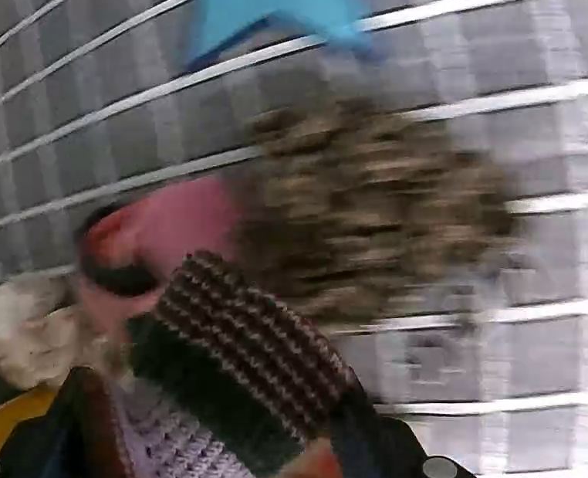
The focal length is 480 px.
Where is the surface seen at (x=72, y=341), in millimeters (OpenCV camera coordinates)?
(-113, 54, 223)

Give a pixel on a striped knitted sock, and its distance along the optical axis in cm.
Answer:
[231,367], 9.3 cm

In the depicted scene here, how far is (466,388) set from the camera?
0.176m

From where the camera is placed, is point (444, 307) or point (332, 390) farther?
point (444, 307)

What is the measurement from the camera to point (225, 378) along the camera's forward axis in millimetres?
93

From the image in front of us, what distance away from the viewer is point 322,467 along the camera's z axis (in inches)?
5.99

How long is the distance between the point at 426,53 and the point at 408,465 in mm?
137

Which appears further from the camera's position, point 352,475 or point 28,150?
point 28,150

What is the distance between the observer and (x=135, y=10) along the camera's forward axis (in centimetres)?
20.1

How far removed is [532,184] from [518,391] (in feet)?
0.259

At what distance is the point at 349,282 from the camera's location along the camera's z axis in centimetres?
15.7

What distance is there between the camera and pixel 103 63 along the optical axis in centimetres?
21.4

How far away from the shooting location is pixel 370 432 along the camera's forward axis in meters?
0.090

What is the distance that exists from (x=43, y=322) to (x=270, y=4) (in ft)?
0.600

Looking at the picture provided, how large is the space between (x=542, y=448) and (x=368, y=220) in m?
0.126

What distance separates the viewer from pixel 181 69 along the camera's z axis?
19.9 cm

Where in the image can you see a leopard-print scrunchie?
(370, 205)

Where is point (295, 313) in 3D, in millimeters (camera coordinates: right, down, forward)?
(0, 16, 100)

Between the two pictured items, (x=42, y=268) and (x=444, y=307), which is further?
(x=42, y=268)
